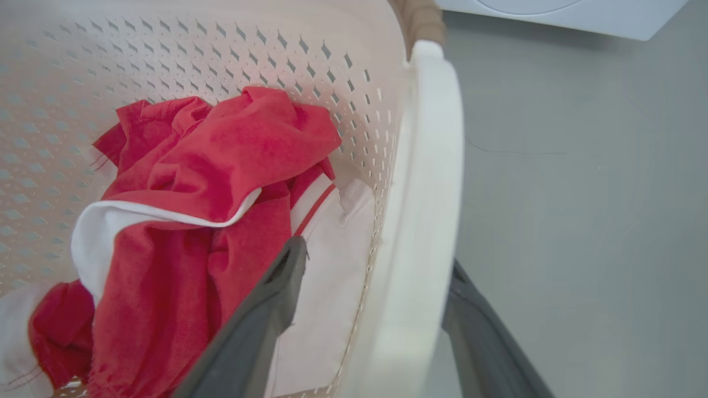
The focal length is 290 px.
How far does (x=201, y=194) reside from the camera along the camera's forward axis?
15.5 cm

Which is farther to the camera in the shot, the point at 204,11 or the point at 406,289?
the point at 204,11

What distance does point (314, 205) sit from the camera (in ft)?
0.619

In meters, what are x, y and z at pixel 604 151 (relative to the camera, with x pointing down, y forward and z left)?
(-0.039, 0.232, -0.205)

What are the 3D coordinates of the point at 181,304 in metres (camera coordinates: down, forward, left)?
(0.058, 0.157, 0.094)

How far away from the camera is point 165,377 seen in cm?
15.3

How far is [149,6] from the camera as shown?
15.9cm

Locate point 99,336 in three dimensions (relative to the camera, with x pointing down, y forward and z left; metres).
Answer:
(0.067, 0.137, 0.124)

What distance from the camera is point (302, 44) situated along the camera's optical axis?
156mm

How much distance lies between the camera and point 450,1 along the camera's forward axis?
0.237 m

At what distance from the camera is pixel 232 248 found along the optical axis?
6.46 inches

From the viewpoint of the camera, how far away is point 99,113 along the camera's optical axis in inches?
8.31

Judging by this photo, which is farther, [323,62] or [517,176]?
[517,176]

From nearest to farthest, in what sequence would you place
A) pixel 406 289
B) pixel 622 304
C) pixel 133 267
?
pixel 406 289, pixel 133 267, pixel 622 304

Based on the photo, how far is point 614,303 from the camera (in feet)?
0.649

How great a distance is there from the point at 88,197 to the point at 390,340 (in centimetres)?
26.2

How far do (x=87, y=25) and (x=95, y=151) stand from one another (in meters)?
0.088

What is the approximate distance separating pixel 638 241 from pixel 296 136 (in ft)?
0.846

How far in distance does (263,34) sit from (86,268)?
0.149m

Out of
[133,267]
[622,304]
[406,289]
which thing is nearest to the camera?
[406,289]

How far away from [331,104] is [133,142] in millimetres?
154

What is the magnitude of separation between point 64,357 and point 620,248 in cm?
36.2

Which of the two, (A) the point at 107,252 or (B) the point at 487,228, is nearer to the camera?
(A) the point at 107,252
